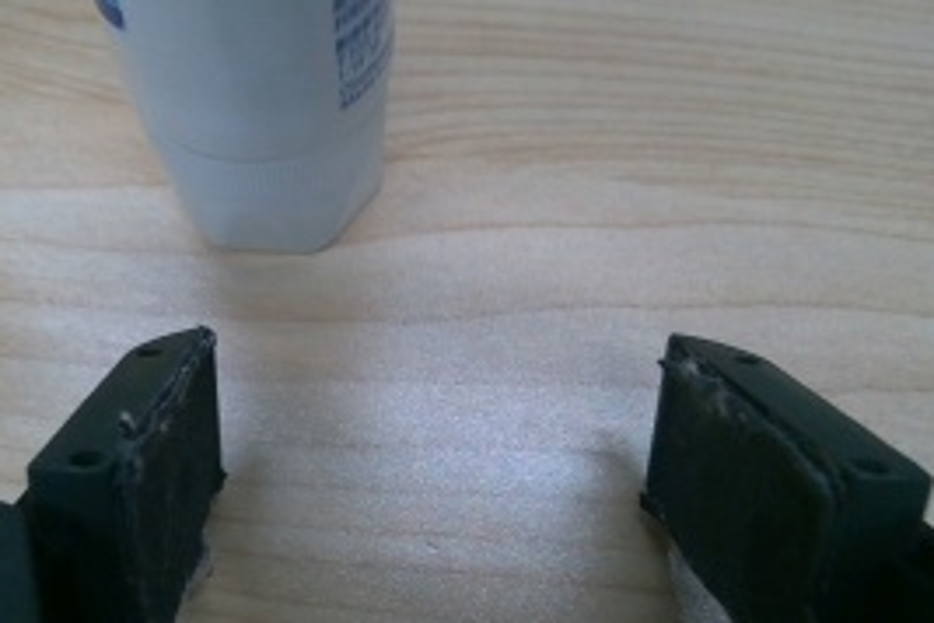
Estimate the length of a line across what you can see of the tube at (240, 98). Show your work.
Real size ~ 3.3 cm
Endpoints: (134, 98), (386, 98)
Size in pixels = 386 - 134 = 252 px
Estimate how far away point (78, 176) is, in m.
0.13
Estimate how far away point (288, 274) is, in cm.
12.4
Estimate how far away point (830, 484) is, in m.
0.06
